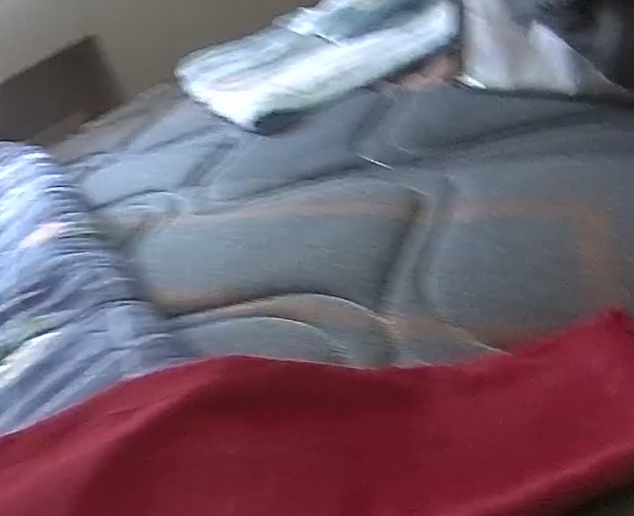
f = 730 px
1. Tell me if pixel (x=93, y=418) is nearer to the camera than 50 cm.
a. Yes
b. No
a. Yes
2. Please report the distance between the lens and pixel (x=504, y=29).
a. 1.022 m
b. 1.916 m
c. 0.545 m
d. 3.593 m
c. 0.545 m
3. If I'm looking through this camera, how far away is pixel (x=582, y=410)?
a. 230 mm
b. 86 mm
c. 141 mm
a. 230 mm
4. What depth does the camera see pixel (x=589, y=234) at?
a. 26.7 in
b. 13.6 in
b. 13.6 in
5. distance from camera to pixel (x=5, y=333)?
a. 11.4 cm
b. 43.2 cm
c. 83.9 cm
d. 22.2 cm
b. 43.2 cm
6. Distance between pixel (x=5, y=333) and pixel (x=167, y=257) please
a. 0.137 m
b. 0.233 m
a. 0.137 m
